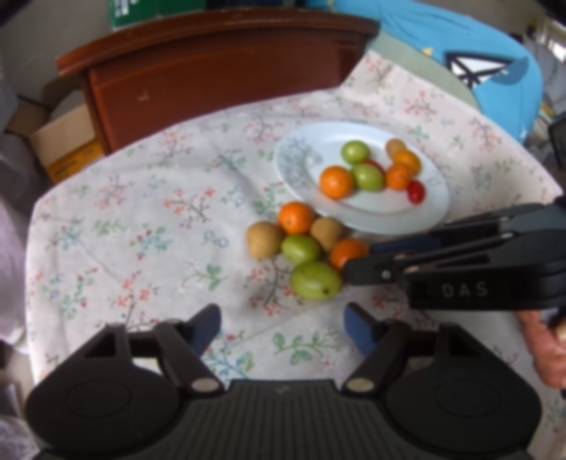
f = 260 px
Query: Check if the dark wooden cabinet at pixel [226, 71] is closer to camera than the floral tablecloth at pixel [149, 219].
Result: no
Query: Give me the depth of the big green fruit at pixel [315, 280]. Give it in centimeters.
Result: ~17.8 cm
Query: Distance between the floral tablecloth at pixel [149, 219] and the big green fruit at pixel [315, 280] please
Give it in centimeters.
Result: ~17.0 cm
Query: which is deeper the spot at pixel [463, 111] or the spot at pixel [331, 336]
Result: the spot at pixel [463, 111]
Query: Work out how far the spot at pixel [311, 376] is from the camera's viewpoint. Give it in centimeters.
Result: ~15.7 cm
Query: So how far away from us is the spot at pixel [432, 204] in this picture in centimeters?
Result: ~25.0 cm
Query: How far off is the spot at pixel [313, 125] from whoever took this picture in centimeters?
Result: ~32.9 cm
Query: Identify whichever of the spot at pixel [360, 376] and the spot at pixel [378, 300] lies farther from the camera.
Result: the spot at pixel [378, 300]
